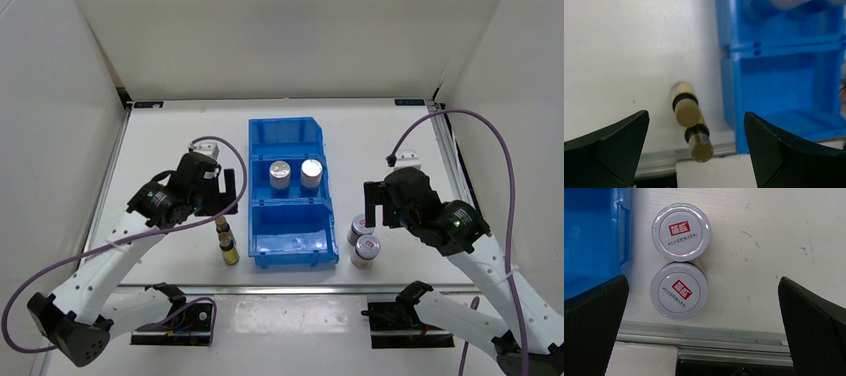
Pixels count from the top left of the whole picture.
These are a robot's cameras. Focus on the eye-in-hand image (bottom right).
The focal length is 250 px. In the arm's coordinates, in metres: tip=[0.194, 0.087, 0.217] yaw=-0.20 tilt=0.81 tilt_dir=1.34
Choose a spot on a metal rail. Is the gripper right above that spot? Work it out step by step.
Metal rail: pixel (755, 348)
Spot straight below the gripper: (704, 253)
Offset right in the image ≈ 0.078 m
Offset up in the image ≈ -0.142 m
Image right, in the arm's axes = (cos(yaw), sin(yaw)) = (cos(-0.20), sin(-0.20)) = (0.980, -0.199)
Image up, in the arm's axes = (-sin(yaw), cos(yaw)) = (0.199, 0.980)
Move = offset right × image right + offset up × image up = 0.078 × (0.980, -0.199) + (-0.142) × (0.199, 0.980) = (0.048, -0.155) m
Goal = tip + move = (0.194, 0.087) + (0.048, -0.155) = (0.242, -0.068) m
Distance to move = √(0.048² + (-0.155)²) = 0.162 m
Lined up (within 0.02 m)? 0.162 ≥ 0.02, so no
